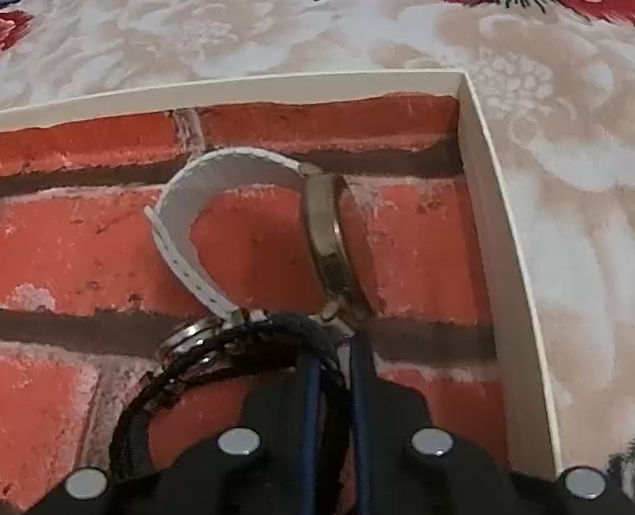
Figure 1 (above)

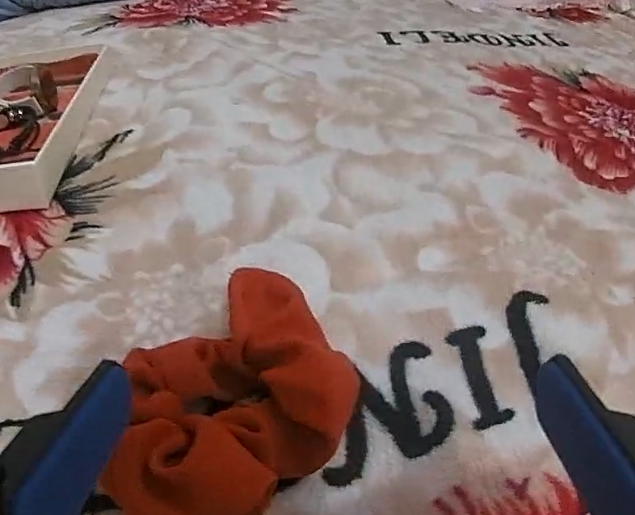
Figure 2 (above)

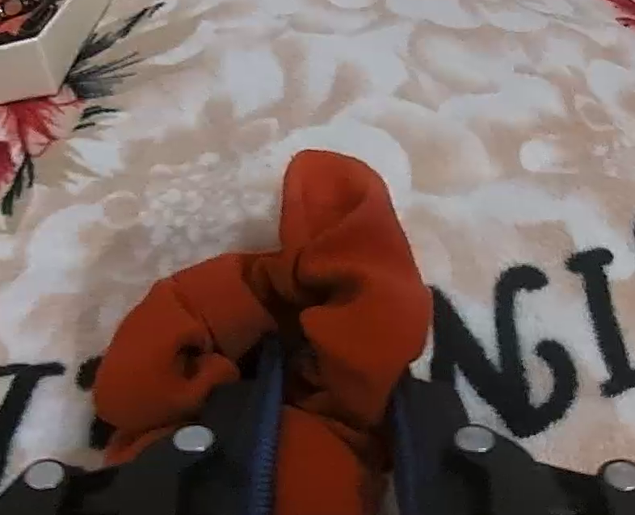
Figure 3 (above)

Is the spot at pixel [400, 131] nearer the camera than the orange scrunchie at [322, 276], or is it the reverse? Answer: orange scrunchie at [322, 276]
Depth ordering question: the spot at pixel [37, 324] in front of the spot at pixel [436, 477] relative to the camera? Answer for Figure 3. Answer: Nope.
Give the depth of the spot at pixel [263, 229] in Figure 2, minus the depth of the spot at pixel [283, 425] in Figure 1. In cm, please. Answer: 17.8
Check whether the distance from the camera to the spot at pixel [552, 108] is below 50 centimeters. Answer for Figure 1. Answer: Yep.
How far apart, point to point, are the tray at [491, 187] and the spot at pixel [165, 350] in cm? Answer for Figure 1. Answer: 11.0
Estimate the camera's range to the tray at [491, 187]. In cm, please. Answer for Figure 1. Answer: 14.8
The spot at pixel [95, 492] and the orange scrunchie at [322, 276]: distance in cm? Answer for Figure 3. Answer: 6.1
